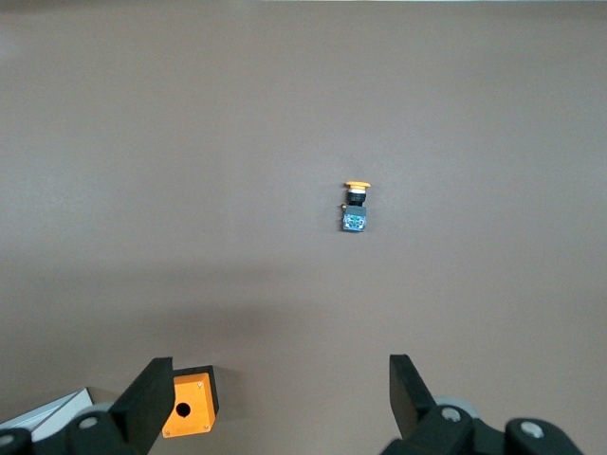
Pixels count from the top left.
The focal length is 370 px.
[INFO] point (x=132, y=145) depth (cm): 59.2
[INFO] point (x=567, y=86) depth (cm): 59.7
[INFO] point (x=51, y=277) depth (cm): 59.7
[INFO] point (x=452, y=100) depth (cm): 59.6
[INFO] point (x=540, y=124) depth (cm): 59.9
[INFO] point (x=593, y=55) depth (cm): 59.6
